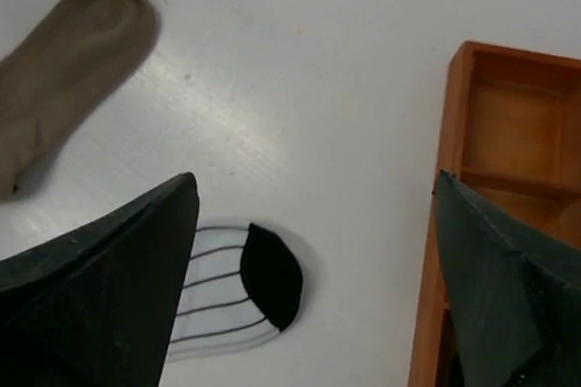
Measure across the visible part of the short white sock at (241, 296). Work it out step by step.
Real size ≈ 8.6 cm
Endpoints: (228, 351), (258, 226)
Apparent size = √((258 − 228)² + (351 − 226)²) = 129 px
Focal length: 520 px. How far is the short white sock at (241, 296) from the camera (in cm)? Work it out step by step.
Distance from the camera = focal length × real size / apparent size = 520 × 8.6 / 129 = 34.7 cm
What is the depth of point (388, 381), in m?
0.338
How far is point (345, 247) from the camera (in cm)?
35.9
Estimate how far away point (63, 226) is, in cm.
36.0
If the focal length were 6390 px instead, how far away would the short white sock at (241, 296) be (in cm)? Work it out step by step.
Distance from the camera = focal length × real size / apparent size = 6390 × 8.6 / 129 = 426.0 cm
